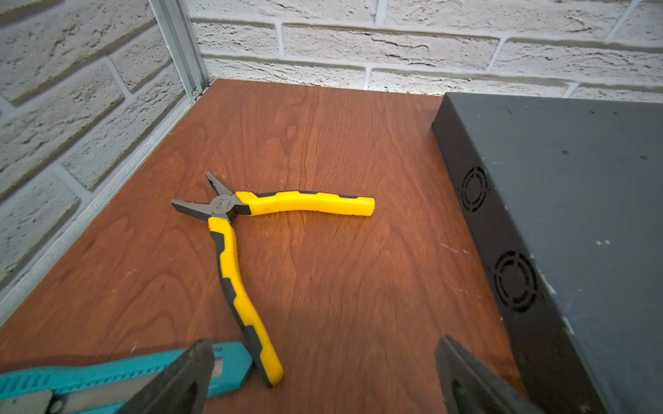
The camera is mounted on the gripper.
Can you measure point x=523, y=176 to point x=323, y=33 (cm)?
Answer:
32.3 cm
Where along the depth axis is point x=379, y=225, counting from the camera (cm)?
Answer:
21.0 cm
Going by depth from the camera, is point x=219, y=139 the nearer one relative to point x=378, y=193? Answer yes or no.
Answer:
No
Point x=378, y=193 to point x=228, y=91, how far (cm)?
Answer:
28.8 cm
Depth estimate for point x=431, y=285, please. Give it in cm.
Answer:
17.7 cm
Guess how far point x=228, y=91 is from the lens. Give it in cm.
Answer:
36.1 cm
From where this photo was taken, how far away is point x=523, y=176 (cm)?
Answer:
18.4 cm
